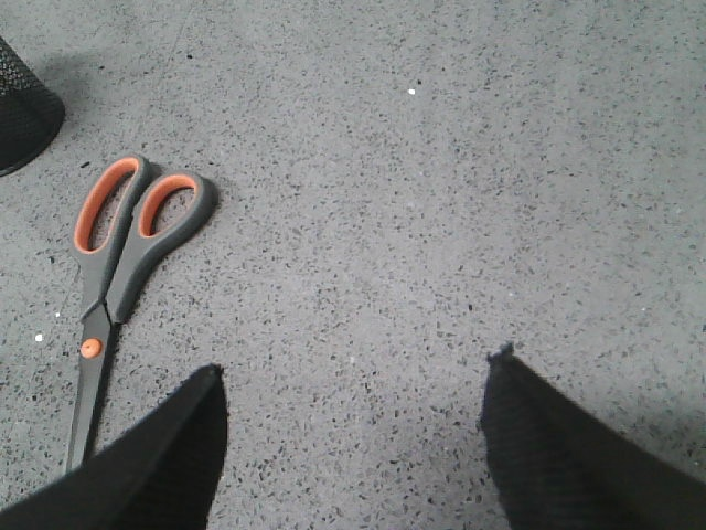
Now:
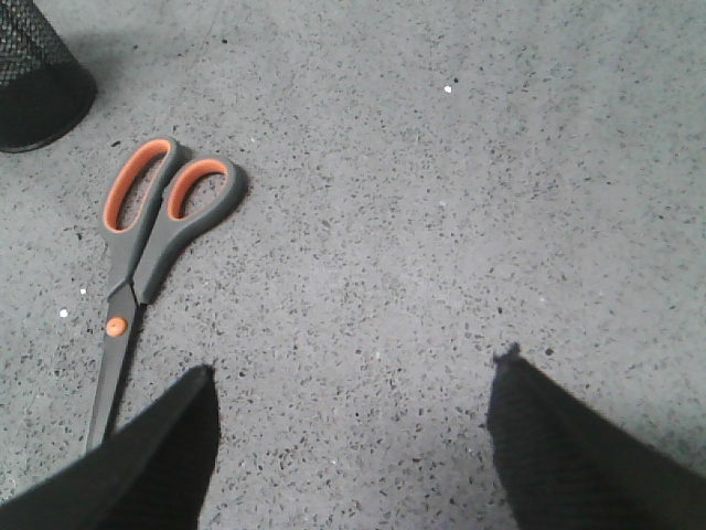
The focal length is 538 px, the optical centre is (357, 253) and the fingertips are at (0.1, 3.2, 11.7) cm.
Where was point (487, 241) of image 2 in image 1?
[455, 239]
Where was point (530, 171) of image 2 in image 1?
[494, 168]
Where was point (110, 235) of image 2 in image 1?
[82, 256]
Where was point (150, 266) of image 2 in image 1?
[123, 284]
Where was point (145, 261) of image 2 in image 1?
[117, 280]
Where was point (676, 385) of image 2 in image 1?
[645, 371]
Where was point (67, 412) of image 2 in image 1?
[46, 437]
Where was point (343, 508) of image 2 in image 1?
[323, 515]
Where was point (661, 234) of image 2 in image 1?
[624, 222]
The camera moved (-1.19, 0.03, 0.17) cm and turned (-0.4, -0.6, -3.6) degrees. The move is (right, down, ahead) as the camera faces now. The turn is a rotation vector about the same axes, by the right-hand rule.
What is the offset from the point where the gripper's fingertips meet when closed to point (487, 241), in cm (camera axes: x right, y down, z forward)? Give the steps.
Same point in image 1: (455, 239)
Lens distortion: small
Without the rotation = (455, 239) rotated by (0.4, 0.6, 3.6) degrees = (462, 242)
Disparity in x = 462 − 487 = -25 px
Pixels from centre = 462 − 357 = 105 px
Depth = (focal length × move right − pixels from centre × move ahead) / disparity = (538 × (-1.19) − 105 × 0.17) / (-25) = (-640.22 − 17.85) / (-25) = -658.07 / (-25) = 26.3 cm
Right of the camera = (x − centre x) × depth / focal length = (487 − 357) × 26.3 / 538 = 6.4 cm
Down from the camera = (y − centre y) × depth / focal length = (241 − 253) × 26.3 / 538 = -0.6 cm
Offset = (right, down, depth) − fingertips = (6.4, -0.6, 26.3) − (0.1, 3.2, 11.7) = (6.3, -3.8, 14.6) cm
Between the fingers? no
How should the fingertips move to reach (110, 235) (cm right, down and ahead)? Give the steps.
Same point in image 1: (82, 256)
Lens distortion: small
Without the rotation = (82, 256) rotated by (0.4, 0.6, 3.6) degrees = (90, 235)
Disparity in x = 90 − 110 = -20 px
Pixels from centre = 90 − 357 = -267 px
Depth = (focal length × move right − pixels from centre × move ahead) / disparity = (538 × (-1.19) − (-267) × 0.17) / (-20) = (-640.22 − (-45.39)) / (-20) = -594.83 / (-20) = 29.7 cm
Right of the camera ≈ -13.5 cm
Down from the camera ≈ -1.0 cm
Offset = (right, down, depth) − fingertips = (-13.5, -1.0, 29.7) − (0.1, 3.2, 11.7) = (-13.6, -4.2, 18.0) cm
Between the fingers? no
